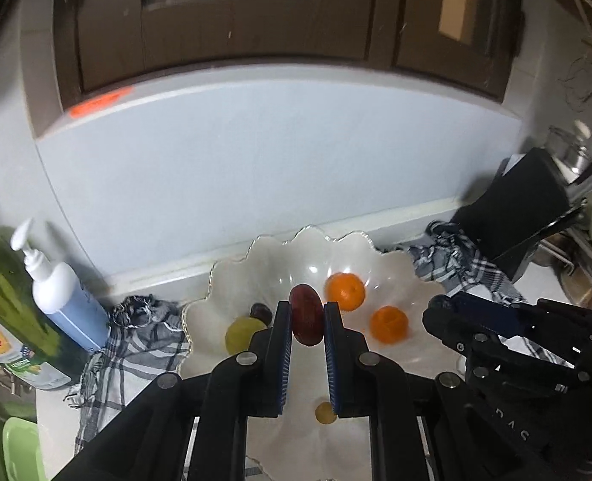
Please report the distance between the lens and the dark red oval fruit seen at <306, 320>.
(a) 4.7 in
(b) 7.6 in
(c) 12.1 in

(a)

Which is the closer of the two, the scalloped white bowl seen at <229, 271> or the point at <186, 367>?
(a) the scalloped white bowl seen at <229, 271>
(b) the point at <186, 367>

(b)

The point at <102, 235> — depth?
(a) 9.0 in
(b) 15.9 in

(a)

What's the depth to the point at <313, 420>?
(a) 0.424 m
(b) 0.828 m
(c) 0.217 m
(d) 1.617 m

(c)

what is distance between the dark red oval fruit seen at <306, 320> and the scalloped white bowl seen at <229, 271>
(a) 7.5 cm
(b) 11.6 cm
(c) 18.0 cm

(c)

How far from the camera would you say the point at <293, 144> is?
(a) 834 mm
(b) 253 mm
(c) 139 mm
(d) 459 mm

(b)

